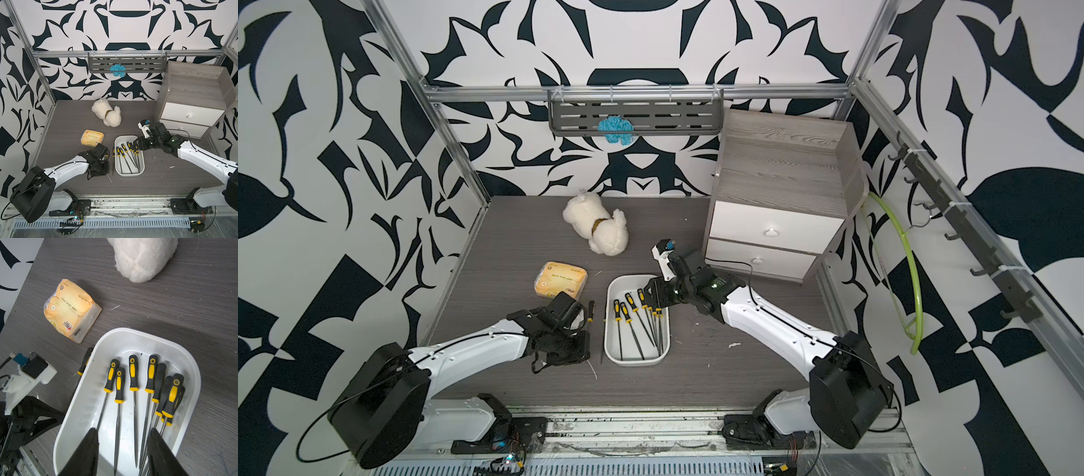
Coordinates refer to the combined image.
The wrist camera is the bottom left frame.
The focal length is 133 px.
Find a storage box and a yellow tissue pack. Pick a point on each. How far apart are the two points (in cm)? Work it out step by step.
Storage box: at (195, 386), depth ≈ 15.5 cm
Yellow tissue pack: at (69, 310), depth ≈ 30.2 cm
Gap in the image plane ≈ 24.6 cm
Depth gap = 30.2 − 15.5 = 14.7 cm
Straight-line distance = √(gap in the image plane² + depth gap²) = √(24.6² + 14.7²) = 28.7 cm
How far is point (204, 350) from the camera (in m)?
0.217
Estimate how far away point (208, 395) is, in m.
0.202
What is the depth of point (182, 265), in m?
0.260
